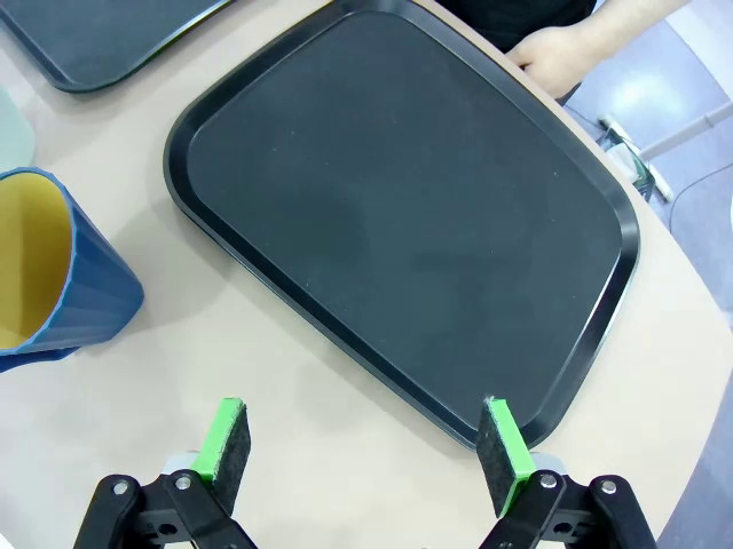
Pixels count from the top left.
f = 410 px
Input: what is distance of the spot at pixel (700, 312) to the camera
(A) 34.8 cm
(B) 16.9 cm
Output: (A) 34.8 cm
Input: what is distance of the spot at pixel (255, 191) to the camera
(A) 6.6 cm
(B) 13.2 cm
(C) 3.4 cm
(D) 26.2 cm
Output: (D) 26.2 cm
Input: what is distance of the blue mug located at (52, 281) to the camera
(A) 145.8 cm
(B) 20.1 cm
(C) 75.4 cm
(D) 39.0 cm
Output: (B) 20.1 cm
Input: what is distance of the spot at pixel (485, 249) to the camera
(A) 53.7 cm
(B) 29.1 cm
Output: (B) 29.1 cm
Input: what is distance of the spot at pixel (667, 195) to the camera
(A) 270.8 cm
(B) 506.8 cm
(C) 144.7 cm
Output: (C) 144.7 cm
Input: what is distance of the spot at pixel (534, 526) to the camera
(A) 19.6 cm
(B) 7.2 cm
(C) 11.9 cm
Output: (B) 7.2 cm
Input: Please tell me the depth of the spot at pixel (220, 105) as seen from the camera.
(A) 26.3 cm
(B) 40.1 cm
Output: (A) 26.3 cm
